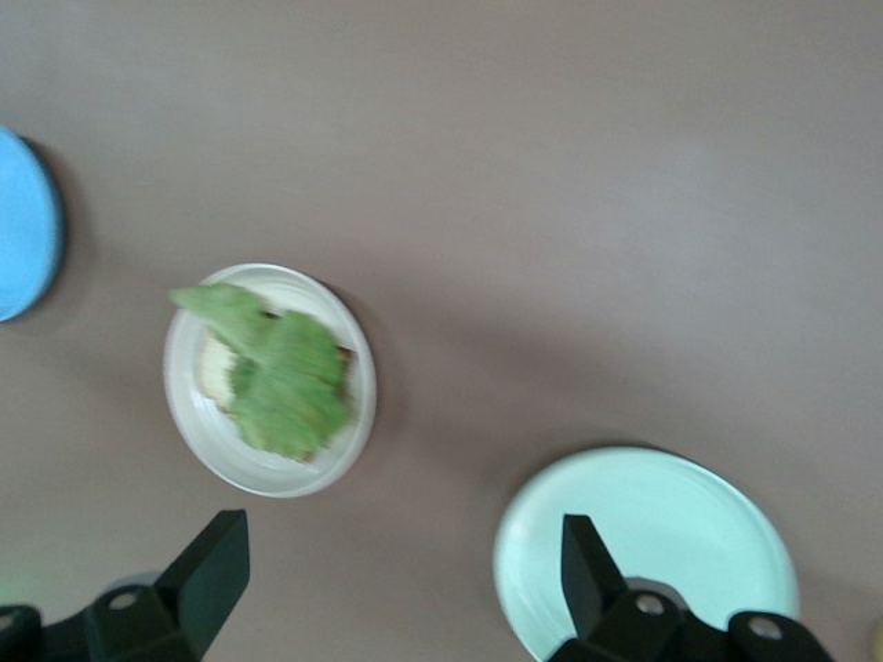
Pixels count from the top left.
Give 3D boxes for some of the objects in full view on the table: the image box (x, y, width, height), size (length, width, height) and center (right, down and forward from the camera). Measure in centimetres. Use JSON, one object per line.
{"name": "white plate", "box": [164, 263, 211, 235], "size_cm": [19.6, 19.3, 2.3], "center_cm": [-14.6, 4.5, 46.1]}

